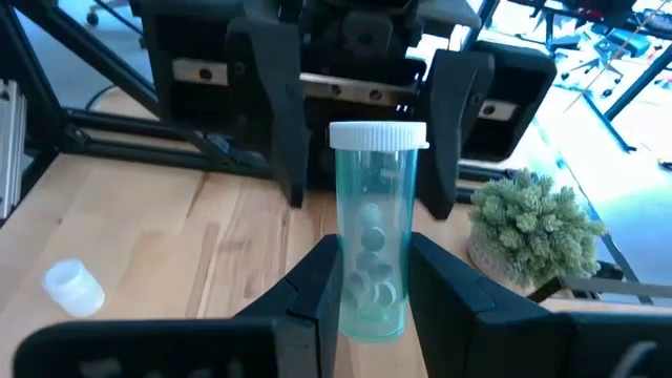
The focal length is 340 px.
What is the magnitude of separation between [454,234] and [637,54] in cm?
344.8

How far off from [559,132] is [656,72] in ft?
3.427

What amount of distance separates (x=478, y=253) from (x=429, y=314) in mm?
404

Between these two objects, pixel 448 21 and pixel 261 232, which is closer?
pixel 448 21

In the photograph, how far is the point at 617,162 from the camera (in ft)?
7.480

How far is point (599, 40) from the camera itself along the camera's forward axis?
302.4cm

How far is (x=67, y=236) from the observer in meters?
0.377

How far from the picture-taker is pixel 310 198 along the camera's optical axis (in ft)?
1.601

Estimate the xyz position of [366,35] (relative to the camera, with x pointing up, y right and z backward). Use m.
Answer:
(0.064, 0.010, -0.141)

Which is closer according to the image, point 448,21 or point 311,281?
point 311,281

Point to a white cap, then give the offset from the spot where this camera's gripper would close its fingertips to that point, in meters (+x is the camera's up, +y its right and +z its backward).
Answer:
[378,135], offset (0.033, -0.001, 0.020)

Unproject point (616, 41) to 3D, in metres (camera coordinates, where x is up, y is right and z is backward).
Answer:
(1.274, 2.363, -2.890)

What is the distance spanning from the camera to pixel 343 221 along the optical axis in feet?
0.324

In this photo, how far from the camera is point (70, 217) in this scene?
392 mm

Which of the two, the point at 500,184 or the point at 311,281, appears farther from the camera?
the point at 500,184

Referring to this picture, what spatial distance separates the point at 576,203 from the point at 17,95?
64.6 centimetres

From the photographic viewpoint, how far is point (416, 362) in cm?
37.0

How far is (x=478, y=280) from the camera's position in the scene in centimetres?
7.2
